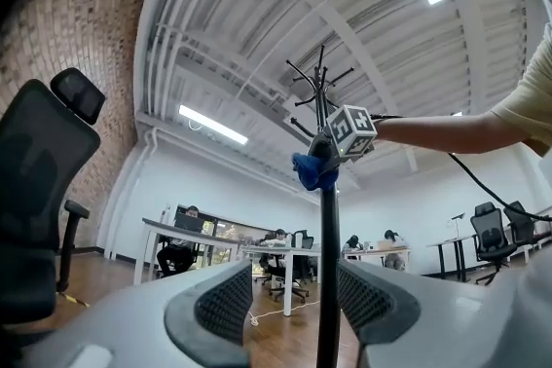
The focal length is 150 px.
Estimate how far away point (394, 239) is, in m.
2.690
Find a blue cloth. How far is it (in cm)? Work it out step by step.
Location: (309, 166)
Edge pixels: (310, 190), (316, 158)
Span in the image = √((316 − 310)² + (190 − 158)²) = 33 px
Physical span ≈ 8.6 cm
Depth = focal length × physical span / span in the image = 150 × 8.6 / 33 = 39.1 cm
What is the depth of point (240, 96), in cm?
191.2
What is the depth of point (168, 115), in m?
2.276
